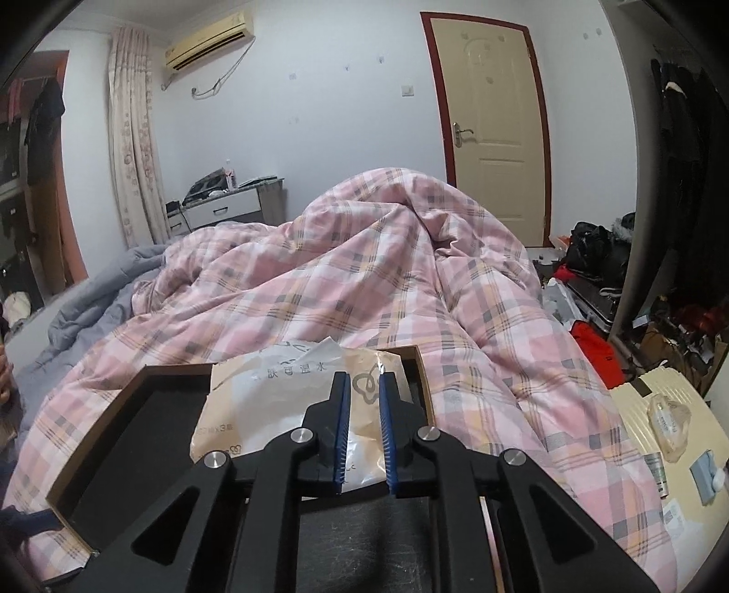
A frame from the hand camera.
> Say the depth of pixel (590,214). Round it.
1.3 meters
> camera to the box at (136,387) longer than camera to pixel (131,330)? Answer yes or no.
No
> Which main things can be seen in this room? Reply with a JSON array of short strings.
["plaid quilt", "gripper", "black tray", "crumpled paper or packaging", "air conditioner", "door", "curtain", "drawer unit", "hanging clothes"]
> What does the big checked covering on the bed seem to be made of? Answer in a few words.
Soft woven fabric
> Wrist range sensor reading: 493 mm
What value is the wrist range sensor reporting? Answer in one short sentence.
The wrist range sensor reports 493 mm.
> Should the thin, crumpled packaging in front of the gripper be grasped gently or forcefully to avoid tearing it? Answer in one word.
Gently
